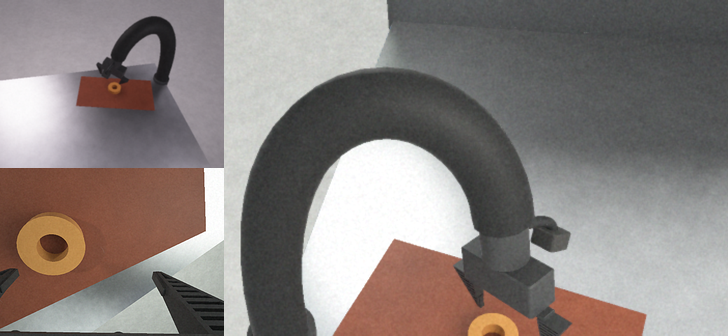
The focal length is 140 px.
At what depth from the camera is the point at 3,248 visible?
0.149 m

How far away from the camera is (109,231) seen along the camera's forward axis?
0.566 feet

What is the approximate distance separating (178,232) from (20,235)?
0.631 ft

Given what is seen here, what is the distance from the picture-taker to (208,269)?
153.0 centimetres

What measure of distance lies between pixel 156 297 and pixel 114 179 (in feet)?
5.105

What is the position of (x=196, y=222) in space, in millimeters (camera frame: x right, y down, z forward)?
(114, -39, 200)

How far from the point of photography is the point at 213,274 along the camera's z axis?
158.7 cm

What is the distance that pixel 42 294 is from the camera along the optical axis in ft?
0.619

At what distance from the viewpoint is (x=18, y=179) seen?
0.126 m

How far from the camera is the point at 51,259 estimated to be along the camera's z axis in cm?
15.4

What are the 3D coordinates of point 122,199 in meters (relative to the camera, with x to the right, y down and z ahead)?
(0.011, -0.059, 0.159)

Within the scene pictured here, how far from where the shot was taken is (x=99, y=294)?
216 millimetres

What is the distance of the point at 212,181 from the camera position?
0.590 ft

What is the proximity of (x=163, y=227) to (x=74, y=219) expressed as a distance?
114 mm

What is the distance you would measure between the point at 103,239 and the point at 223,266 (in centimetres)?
182.9

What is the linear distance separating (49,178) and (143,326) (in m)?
1.900

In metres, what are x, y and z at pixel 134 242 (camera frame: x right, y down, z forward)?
(0.029, -0.013, 0.189)
